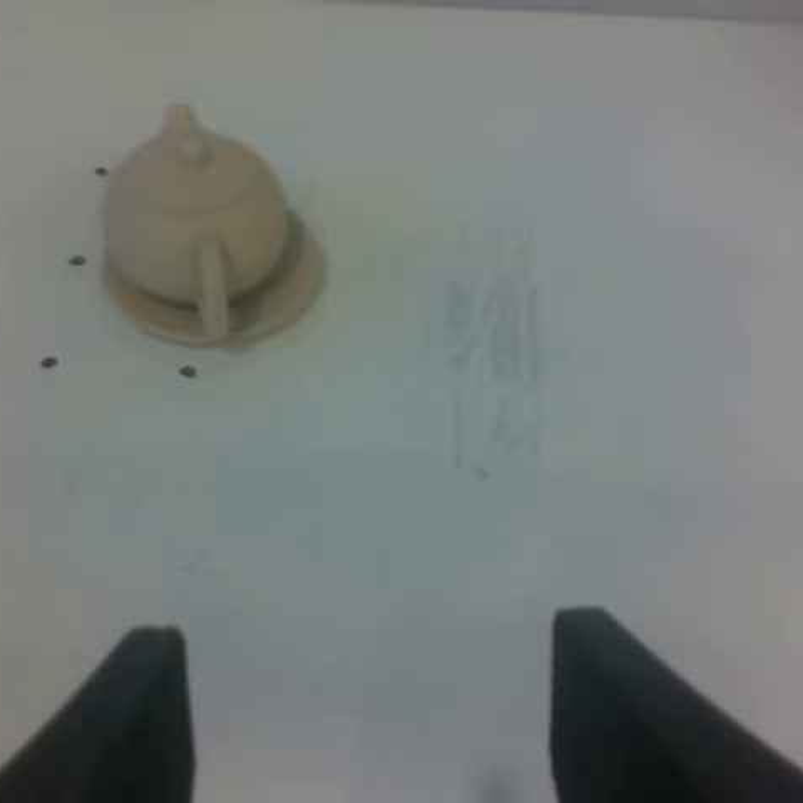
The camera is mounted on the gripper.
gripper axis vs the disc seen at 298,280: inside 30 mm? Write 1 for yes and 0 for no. 0
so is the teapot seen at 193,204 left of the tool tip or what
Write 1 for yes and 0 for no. 1
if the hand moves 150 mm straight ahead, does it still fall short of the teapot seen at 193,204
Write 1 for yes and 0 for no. 1
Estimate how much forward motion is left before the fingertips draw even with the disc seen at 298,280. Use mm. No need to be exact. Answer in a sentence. The gripper's remaining advance to be level with the disc seen at 298,280 is 382 mm.
